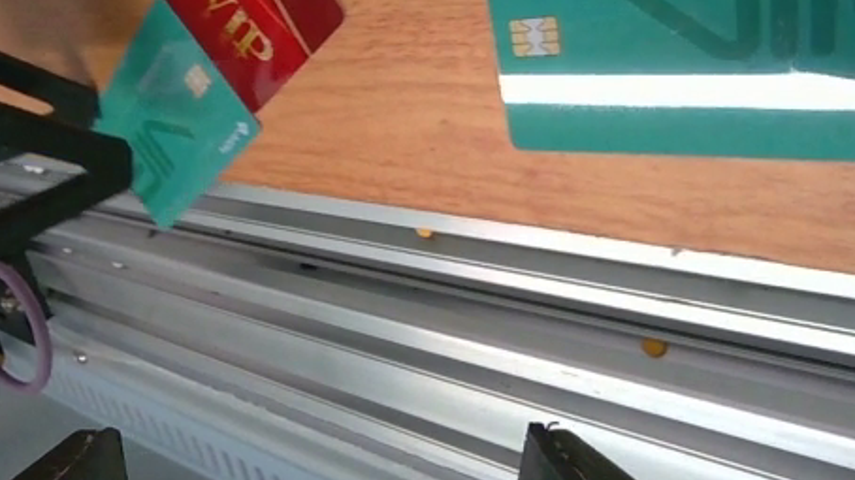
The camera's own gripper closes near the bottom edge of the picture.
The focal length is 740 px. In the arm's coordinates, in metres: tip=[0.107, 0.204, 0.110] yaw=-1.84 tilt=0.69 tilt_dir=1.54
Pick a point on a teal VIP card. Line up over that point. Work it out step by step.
Teal VIP card: at (735, 12)
Spot straight below the gripper: (619, 154)
Offset right in the image ≈ 0.014 m
Offset up in the image ≈ 0.035 m
Image right, in the arm's axes = (cos(yaw), sin(yaw)) = (cos(-1.84), sin(-1.84)) = (-0.266, -0.964)
Image up, in the arm's axes = (-sin(yaw), cos(yaw)) = (0.964, -0.266)
Move = offset right * image right + offset up * image up = 0.014 * (-0.266, -0.964) + 0.035 * (0.964, -0.266) = (0.030, -0.023) m
New position = tip + move = (0.107, 0.204) + (0.030, -0.023) = (0.137, 0.181) m
Distance to move = sqrt(0.030^2 + (-0.023)^2) = 0.038 m
Lined up before the move (within 0.02 m)? 0.038 >= 0.02, so no
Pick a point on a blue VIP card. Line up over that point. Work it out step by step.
Blue VIP card: at (179, 115)
Spot straight below the gripper: (619, 154)
Offset right in the image ≈ -0.143 m
Offset up in the image ≈ -0.035 m (measured in the arm's xy plane; from this camera angle, the point appears above the landing spot)
Image right, in the arm's axes = (cos(yaw), sin(yaw)) = (cos(-1.84), sin(-1.84)) = (-0.266, -0.964)
Image up, in the arm's axes = (-sin(yaw), cos(yaw)) = (0.964, -0.266)
Move = offset right * image right + offset up * image up = -0.143 * (-0.266, -0.964) + (-0.035) * (0.964, -0.266) = (0.004, 0.147) m
New position = tip + move = (0.107, 0.204) + (0.004, 0.147) = (0.111, 0.351) m
Distance to move = sqrt(0.004^2 + 0.147^2) = 0.147 m
Lined up before the move (within 0.02 m)? 0.147 >= 0.02, so no
